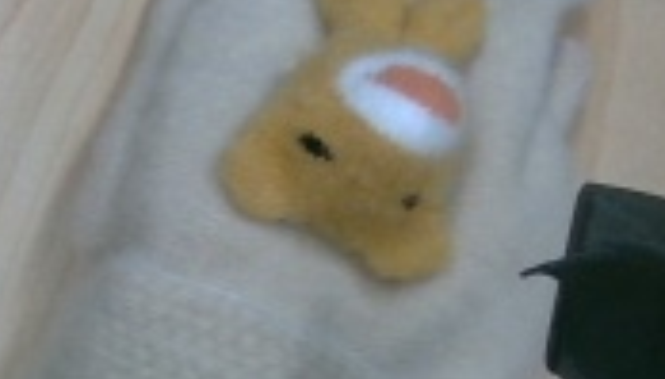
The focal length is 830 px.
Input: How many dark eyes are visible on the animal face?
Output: Two eyes.
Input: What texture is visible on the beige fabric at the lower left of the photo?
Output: The beige fabric there has a bumpy, knitted texture.
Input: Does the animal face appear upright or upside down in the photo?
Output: The animal face appears upside down.
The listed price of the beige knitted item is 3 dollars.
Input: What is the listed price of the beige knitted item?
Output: 3 dollars.
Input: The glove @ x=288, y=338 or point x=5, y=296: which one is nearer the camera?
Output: the glove @ x=288, y=338
